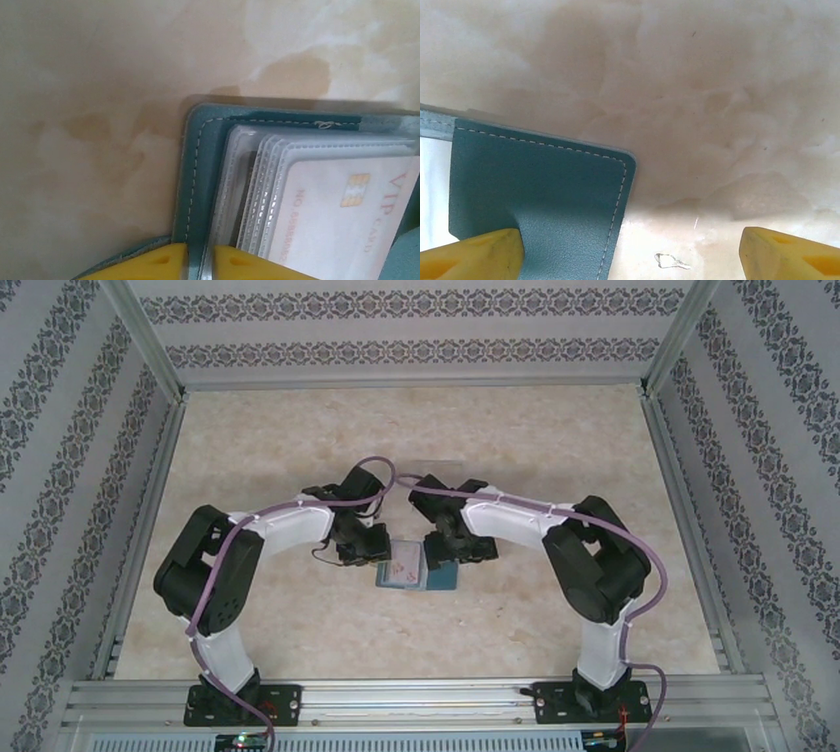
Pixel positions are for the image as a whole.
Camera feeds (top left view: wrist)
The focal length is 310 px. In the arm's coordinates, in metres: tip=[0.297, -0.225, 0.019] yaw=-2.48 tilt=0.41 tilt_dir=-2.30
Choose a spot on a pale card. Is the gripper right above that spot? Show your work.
Pale card: pixel (343, 219)
Going straight down, the gripper lands at: (197, 256)
Error right in the image ≈ 0.045 m
Error up in the image ≈ 0.009 m
Image right, in the arm's axes = (cos(yaw), sin(yaw)) = (cos(-2.48), sin(-2.48)) = (-0.789, -0.614)
Image up, in the arm's axes = (-sin(yaw), cos(yaw)) = (0.614, -0.789)
Move = error right × image right + error up × image up = 0.045 × (-0.789, -0.614) + 0.009 × (0.614, -0.789) = (-0.030, -0.035) m
New position = tip + move = (0.297, -0.225) + (-0.030, -0.035) = (0.267, -0.260) m
Length of the move = √((-0.030)² + (-0.035)²) = 0.046 m
Lined up (within 0.02 m)? 0.046 ≥ 0.02, so no
